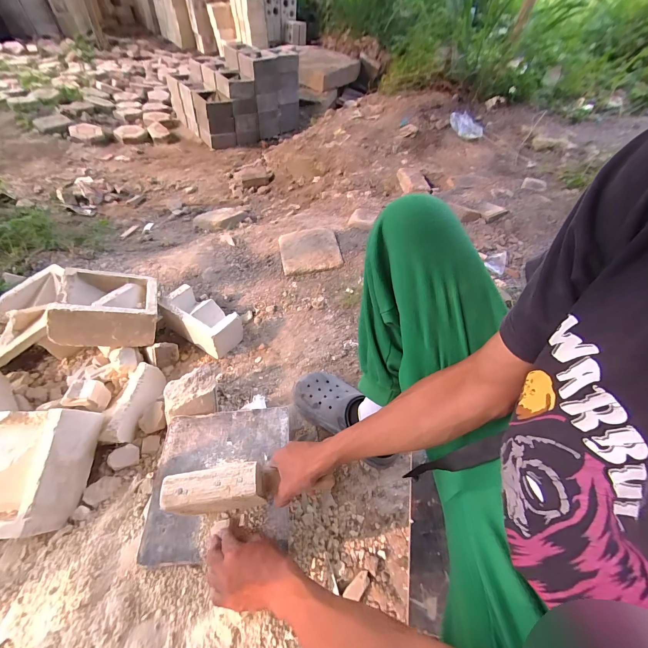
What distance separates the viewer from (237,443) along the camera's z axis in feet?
1.921

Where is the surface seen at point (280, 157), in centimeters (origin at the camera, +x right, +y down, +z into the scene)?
(-26.3, -100.9, 180.7)

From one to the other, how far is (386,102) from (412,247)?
80.23 inches

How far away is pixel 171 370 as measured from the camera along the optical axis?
0.759m

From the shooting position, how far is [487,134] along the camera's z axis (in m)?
1.779

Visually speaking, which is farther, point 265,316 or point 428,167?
point 428,167

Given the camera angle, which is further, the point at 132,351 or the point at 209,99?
the point at 209,99

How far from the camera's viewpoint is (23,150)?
157.8cm

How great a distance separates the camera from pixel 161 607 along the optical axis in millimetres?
440

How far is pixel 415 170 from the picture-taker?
1448 mm

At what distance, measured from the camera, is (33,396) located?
2.254 ft

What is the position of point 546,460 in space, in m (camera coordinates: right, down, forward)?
(0.190, 0.116, 0.254)

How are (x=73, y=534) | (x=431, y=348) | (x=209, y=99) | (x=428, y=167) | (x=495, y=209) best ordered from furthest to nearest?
1. (x=209, y=99)
2. (x=428, y=167)
3. (x=495, y=209)
4. (x=73, y=534)
5. (x=431, y=348)

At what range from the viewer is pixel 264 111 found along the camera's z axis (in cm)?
212.2

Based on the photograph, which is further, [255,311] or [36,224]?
[36,224]

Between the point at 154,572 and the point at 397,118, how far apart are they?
2.164m

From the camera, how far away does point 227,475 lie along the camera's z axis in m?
0.445

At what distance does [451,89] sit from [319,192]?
49.81 inches

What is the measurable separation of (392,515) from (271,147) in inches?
90.75

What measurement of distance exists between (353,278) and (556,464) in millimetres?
777

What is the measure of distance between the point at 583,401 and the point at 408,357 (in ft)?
0.732

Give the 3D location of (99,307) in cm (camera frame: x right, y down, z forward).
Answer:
(-49.3, -3.6, 65.5)

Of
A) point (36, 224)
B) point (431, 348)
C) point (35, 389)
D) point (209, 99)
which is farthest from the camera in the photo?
point (209, 99)
